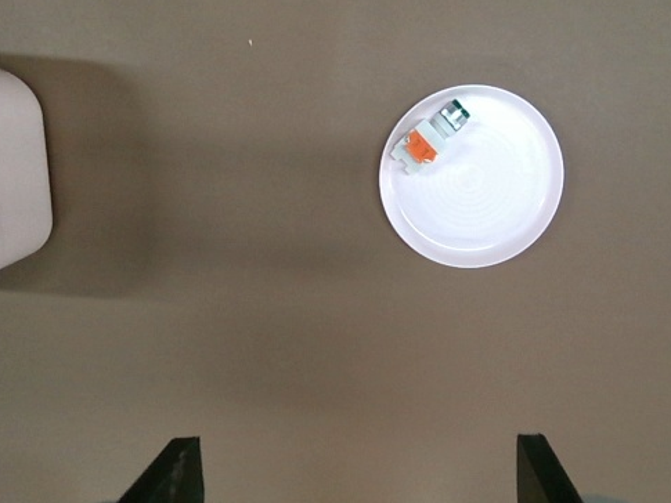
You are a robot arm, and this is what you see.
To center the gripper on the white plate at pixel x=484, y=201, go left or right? Right
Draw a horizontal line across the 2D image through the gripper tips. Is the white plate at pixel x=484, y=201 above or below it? Above
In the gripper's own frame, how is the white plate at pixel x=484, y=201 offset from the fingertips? Right 109 mm, then up 65 mm, then forward 405 mm
